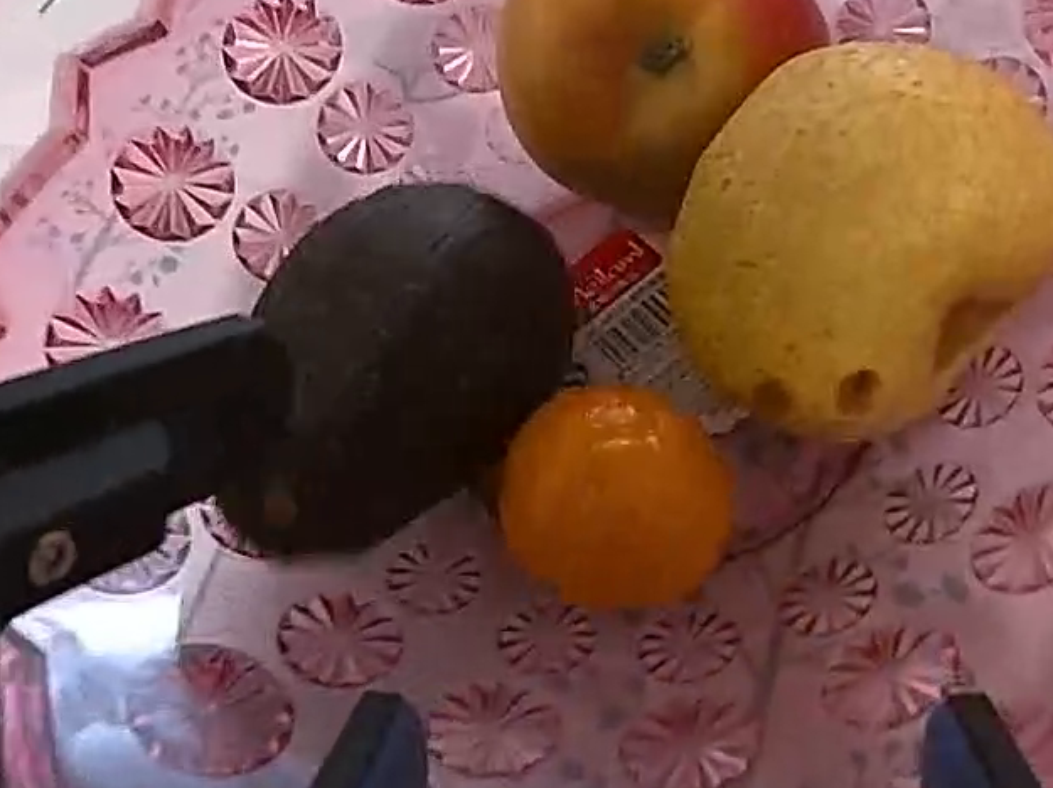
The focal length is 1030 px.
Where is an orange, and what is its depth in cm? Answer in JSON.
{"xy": [617, 495], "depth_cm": 16.4}
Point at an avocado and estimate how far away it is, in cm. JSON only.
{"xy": [420, 314], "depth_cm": 16.5}
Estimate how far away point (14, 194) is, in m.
0.186
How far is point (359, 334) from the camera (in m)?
0.163
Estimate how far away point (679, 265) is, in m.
0.172
